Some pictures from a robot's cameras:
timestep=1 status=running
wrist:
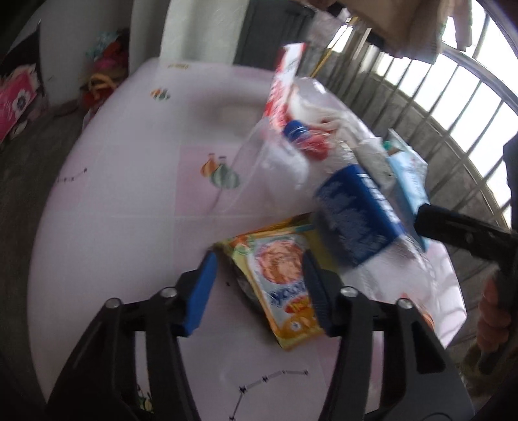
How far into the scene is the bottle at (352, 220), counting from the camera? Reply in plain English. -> Around 5.8 inches.
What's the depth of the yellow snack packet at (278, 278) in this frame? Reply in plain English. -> Its depth is about 5.6 inches.
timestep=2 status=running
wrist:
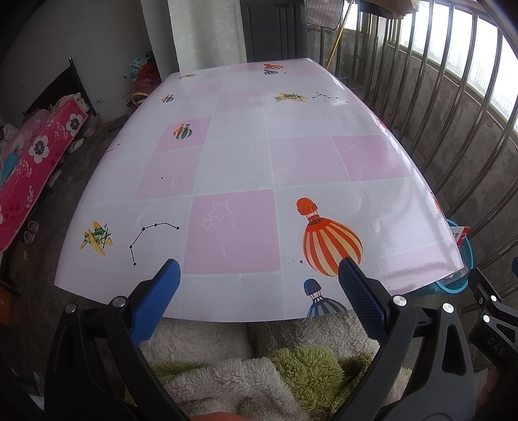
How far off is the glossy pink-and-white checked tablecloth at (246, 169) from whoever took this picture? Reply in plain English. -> 10.8 inches or so.
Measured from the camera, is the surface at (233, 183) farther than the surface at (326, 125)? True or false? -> false
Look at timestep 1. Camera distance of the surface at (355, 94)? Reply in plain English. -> 48.9 inches.
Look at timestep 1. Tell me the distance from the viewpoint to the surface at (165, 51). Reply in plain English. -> Maybe 19.1 inches.
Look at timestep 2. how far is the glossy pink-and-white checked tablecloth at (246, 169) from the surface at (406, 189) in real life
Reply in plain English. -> Somewhere around 9.4 inches.
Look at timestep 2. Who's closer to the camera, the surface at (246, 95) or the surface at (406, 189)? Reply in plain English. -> That's the surface at (406, 189).
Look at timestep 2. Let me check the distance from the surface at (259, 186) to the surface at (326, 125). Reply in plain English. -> Estimated: 7.2 inches.
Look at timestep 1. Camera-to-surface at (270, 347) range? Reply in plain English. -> It's roughly 4.6 inches from the lens.
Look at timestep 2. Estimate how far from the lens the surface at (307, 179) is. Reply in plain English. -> Somewhere near 10.0 inches.
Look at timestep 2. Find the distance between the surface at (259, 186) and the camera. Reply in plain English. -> 10.0 inches or so.
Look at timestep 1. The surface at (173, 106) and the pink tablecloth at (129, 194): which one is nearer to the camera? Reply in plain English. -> The pink tablecloth at (129, 194) sits closer.
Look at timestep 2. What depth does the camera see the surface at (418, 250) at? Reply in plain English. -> The surface at (418, 250) sits about 7.1 inches away.
